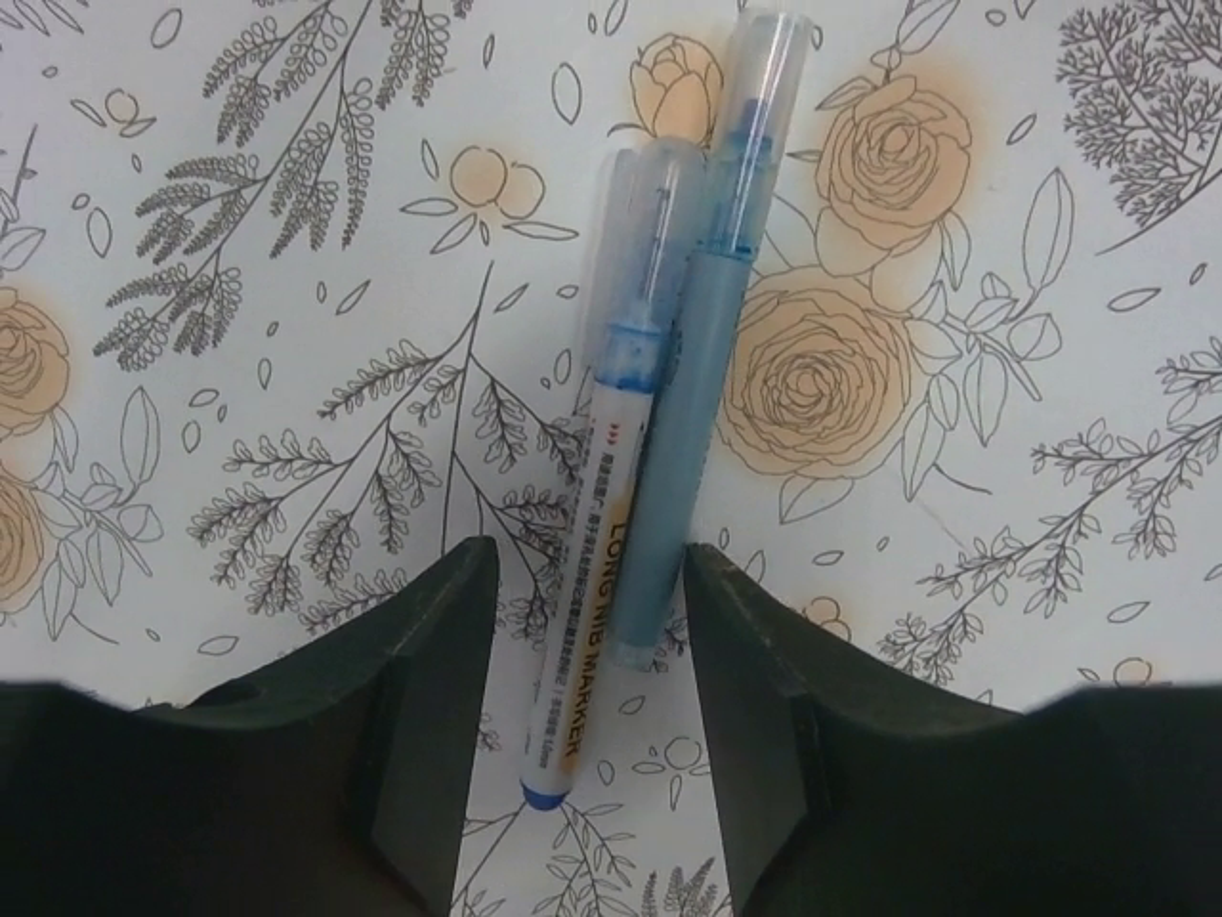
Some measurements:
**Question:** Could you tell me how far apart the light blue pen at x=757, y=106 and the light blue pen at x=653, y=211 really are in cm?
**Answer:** 2.4

